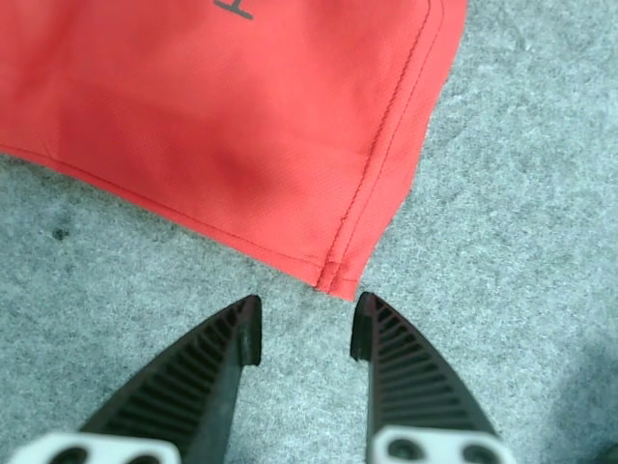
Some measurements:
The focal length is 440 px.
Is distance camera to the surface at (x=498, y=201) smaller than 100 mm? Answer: no
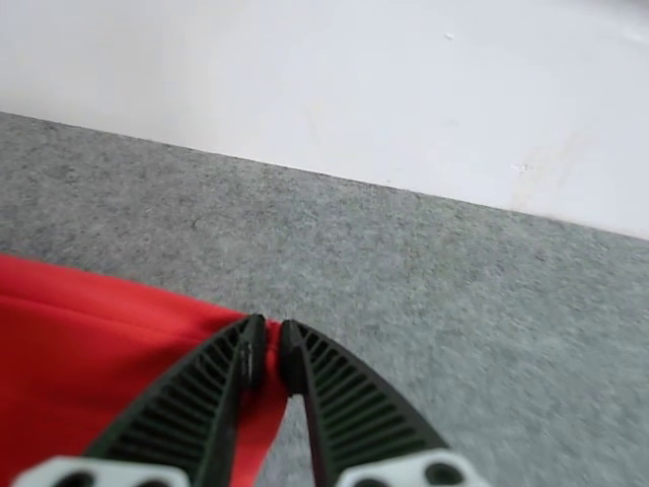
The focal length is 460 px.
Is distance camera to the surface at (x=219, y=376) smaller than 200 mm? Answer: yes
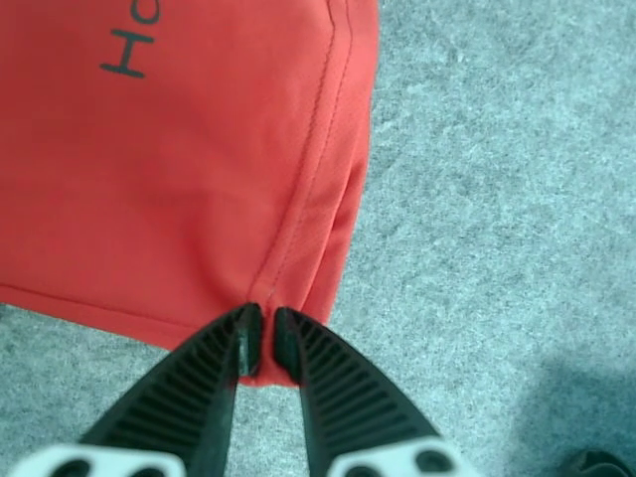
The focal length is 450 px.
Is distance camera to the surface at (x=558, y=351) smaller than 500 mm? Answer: yes
